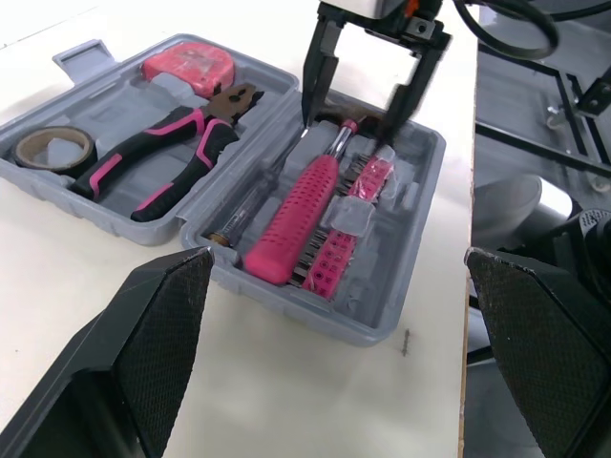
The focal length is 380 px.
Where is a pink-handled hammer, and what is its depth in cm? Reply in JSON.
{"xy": [295, 204], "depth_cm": 22.4}
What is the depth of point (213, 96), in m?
0.291
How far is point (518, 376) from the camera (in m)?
0.079
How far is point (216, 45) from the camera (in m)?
0.322
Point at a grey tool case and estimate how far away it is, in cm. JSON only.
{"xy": [285, 302], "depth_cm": 17.9}
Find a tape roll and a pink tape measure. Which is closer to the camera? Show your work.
Tape roll: pixel (52, 149), depth ≈ 22.3 cm
Pink tape measure: pixel (191, 62), depth ≈ 29.6 cm
Depths: 22.3 < 29.6
Answer: tape roll
